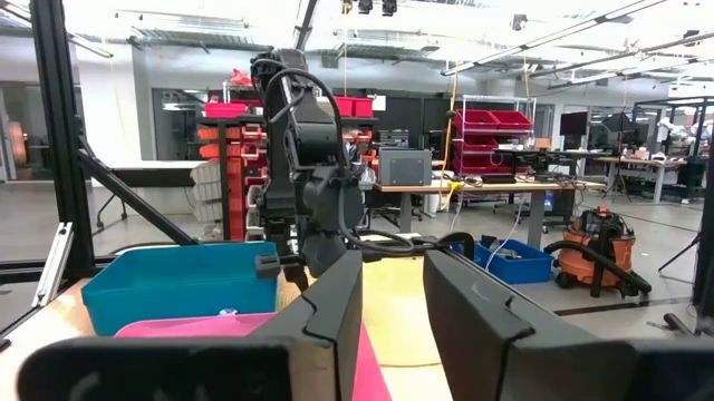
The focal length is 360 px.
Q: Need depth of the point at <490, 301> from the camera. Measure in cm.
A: Around 7.1 cm.
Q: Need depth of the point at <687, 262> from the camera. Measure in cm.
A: Around 297.6 cm.
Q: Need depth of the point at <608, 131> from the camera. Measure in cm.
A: Around 451.0 cm.
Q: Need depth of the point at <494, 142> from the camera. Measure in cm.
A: Around 335.2 cm.
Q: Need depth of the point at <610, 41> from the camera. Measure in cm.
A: Around 459.0 cm.
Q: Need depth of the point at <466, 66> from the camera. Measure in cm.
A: Around 479.8 cm.
